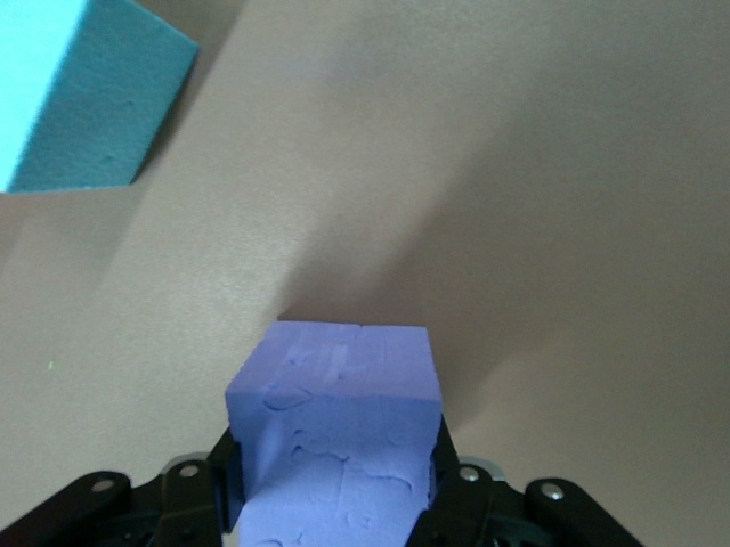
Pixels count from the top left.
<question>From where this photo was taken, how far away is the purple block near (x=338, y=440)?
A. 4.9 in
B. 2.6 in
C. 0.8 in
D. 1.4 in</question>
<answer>A</answer>
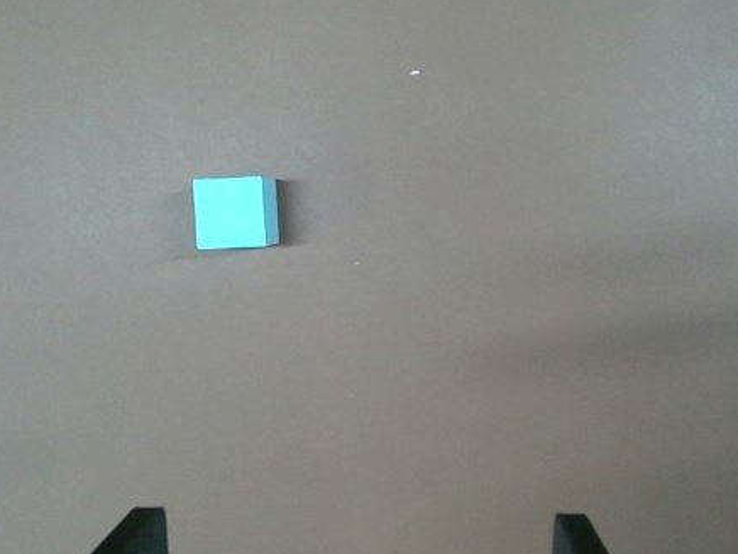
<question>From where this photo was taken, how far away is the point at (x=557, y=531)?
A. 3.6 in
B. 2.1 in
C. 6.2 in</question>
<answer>C</answer>
